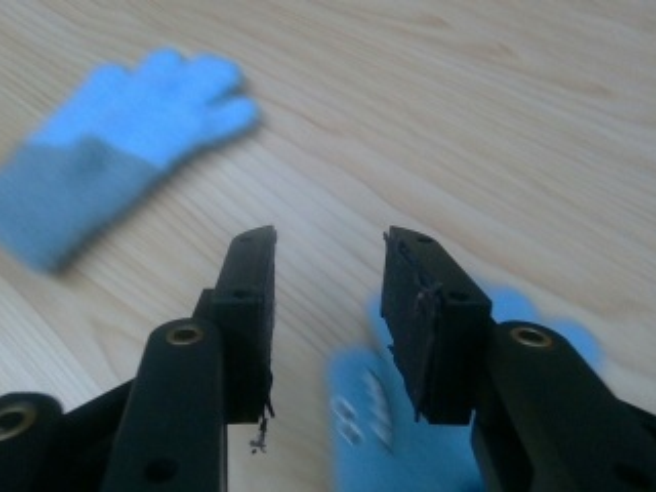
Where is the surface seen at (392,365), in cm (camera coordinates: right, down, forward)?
(2.1, 4.0, 15.0)

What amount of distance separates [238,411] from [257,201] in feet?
0.396

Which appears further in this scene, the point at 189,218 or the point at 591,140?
the point at 591,140

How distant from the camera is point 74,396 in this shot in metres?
0.147

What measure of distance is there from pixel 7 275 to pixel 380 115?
175mm

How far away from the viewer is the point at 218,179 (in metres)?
0.191

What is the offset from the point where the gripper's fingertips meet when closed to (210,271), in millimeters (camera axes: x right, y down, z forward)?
(-44, 2, 58)

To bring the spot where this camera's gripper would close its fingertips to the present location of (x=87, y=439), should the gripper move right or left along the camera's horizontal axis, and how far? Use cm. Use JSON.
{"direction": "left", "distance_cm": 3.2}

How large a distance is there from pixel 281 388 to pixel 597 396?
10.8cm

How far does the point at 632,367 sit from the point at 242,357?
147 mm

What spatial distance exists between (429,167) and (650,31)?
0.479 feet

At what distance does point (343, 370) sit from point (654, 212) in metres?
0.142

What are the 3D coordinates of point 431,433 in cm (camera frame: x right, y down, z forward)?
(3.1, 5.7, 13.8)

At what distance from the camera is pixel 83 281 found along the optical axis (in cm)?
16.7

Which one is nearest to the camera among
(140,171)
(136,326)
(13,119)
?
(136,326)

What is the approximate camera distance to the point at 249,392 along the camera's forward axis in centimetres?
7.6

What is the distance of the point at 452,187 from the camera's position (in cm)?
19.2

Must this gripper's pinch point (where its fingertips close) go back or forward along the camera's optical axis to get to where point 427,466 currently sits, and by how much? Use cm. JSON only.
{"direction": "forward", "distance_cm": 2.1}

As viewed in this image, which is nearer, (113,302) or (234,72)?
(113,302)

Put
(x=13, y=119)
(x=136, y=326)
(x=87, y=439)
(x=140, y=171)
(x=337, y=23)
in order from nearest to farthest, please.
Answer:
1. (x=87, y=439)
2. (x=136, y=326)
3. (x=140, y=171)
4. (x=13, y=119)
5. (x=337, y=23)

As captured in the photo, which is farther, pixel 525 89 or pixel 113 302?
pixel 525 89

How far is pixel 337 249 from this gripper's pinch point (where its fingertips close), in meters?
0.065

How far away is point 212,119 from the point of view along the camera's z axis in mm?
197

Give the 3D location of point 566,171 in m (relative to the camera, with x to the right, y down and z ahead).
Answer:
(0.100, -0.032, 0.198)

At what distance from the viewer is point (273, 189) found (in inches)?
7.45

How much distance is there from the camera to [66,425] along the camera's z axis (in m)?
0.057

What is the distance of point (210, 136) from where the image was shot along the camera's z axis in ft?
0.637
